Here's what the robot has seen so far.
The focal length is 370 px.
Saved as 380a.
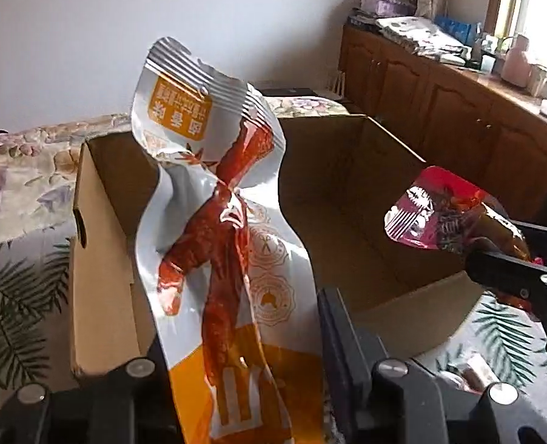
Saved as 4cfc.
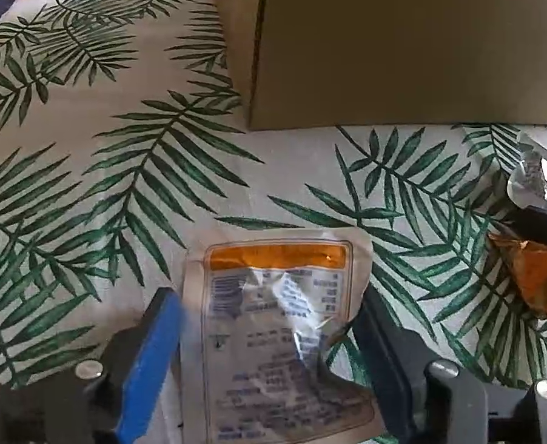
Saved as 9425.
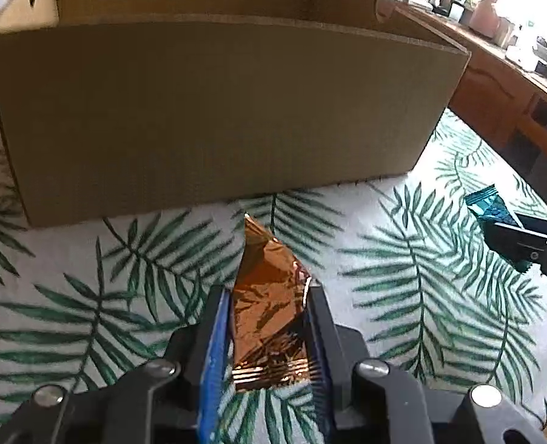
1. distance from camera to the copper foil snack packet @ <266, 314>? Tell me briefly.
That's 114 mm.
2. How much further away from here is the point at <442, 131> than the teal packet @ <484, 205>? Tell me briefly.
180 mm behind.
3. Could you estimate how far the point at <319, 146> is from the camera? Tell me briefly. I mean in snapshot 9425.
It's about 238 mm away.
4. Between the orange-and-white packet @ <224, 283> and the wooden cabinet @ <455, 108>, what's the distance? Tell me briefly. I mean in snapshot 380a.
My estimate is 1609 mm.
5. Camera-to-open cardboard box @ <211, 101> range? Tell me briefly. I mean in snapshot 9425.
Depth: 176 mm.
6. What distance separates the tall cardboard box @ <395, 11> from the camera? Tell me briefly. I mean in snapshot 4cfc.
Roughly 129 mm.
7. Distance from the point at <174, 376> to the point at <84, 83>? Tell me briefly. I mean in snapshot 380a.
Roughly 2021 mm.
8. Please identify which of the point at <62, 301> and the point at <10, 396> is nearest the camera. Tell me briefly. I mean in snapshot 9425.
The point at <10, 396> is nearer.
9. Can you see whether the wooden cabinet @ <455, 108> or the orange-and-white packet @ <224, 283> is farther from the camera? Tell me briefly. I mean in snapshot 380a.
My answer is the wooden cabinet.
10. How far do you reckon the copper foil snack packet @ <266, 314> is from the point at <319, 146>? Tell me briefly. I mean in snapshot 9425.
It's about 150 mm.
